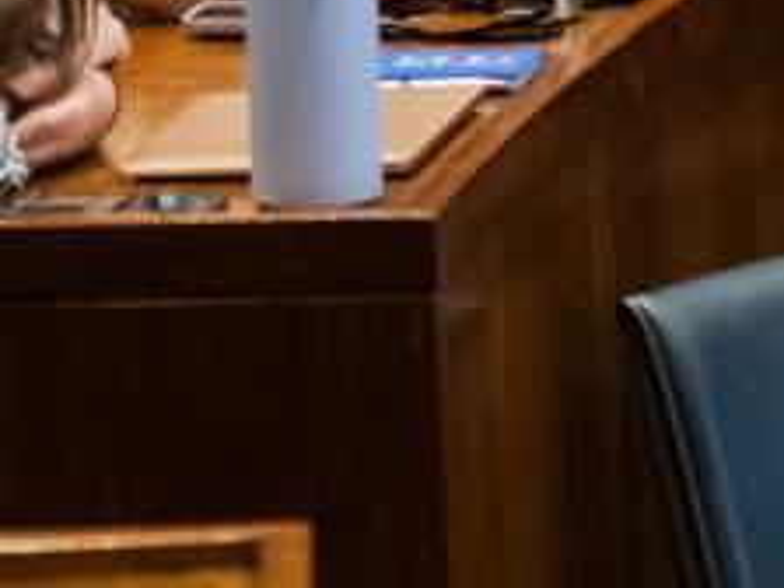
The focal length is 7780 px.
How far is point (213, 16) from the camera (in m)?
4.348
